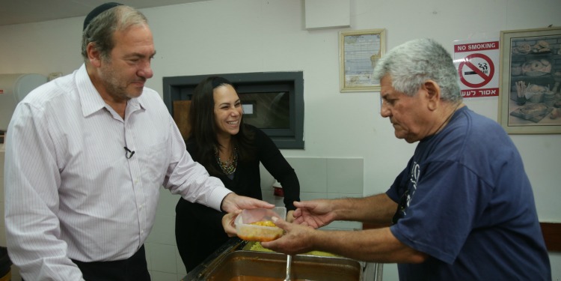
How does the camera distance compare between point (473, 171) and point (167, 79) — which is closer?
point (473, 171)

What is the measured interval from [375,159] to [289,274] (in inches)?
47.3

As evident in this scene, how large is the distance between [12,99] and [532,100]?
3.94m

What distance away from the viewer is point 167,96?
277 cm

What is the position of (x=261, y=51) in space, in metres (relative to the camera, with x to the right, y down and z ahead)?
(-0.14, -0.66, 2.53)

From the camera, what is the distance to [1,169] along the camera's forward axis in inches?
119

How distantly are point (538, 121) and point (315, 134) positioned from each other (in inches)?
55.8

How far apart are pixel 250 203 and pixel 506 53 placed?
73.0 inches

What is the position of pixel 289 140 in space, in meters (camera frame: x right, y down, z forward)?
(0.07, 0.00, 2.57)

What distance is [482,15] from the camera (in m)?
2.15

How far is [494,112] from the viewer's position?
7.24 feet

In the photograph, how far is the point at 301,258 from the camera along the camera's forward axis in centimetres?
156

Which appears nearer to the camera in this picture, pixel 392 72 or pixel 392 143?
pixel 392 72

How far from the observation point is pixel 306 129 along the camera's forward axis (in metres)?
2.52

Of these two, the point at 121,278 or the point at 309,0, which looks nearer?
the point at 121,278

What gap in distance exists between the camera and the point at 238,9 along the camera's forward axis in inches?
100

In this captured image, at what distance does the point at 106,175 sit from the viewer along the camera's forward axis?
124 centimetres

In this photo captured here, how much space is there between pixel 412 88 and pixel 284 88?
5.29 ft

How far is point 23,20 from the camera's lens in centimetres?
302

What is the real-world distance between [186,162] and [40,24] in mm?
2404

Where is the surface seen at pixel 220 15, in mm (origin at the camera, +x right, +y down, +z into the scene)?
(-457, -949, 2586)

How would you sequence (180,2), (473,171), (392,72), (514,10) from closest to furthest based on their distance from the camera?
(473,171)
(392,72)
(514,10)
(180,2)

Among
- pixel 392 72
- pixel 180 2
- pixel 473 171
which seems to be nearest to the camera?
pixel 473 171
